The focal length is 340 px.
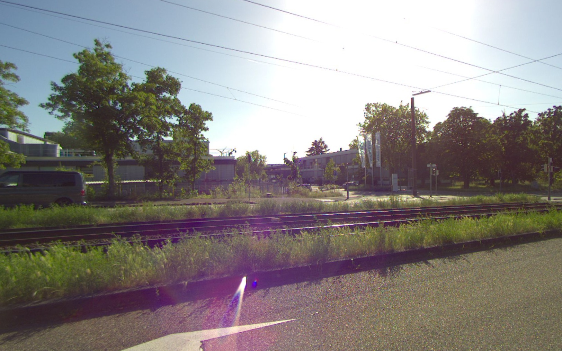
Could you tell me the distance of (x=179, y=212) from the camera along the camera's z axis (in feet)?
40.5

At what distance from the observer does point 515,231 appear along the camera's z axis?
821cm

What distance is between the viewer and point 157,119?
24679 mm

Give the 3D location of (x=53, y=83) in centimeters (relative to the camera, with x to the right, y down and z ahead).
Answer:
(-1437, -555, 2200)

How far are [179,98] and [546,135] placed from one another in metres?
59.5

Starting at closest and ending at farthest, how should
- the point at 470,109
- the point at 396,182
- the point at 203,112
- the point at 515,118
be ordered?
the point at 203,112 → the point at 515,118 → the point at 470,109 → the point at 396,182

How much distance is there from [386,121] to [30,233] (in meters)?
67.0

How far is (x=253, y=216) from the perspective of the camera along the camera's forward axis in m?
12.4

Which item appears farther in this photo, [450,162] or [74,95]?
[450,162]

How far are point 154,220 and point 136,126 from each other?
570 inches

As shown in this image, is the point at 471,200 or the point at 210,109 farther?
the point at 210,109

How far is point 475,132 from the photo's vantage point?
1992 inches

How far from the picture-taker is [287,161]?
3818 centimetres

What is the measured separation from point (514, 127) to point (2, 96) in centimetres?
6204

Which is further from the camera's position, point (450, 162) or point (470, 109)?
point (470, 109)

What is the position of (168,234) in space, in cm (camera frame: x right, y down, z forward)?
(-261, 131, 802)

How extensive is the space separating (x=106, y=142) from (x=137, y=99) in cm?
362

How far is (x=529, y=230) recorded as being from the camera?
28.1 feet

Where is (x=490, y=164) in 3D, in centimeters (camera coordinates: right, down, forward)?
(3153, -155, 5042)

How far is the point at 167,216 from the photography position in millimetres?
11715

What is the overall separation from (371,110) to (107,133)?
58.5 metres

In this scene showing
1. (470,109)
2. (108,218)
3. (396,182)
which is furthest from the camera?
(396,182)

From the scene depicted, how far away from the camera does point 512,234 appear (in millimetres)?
8061
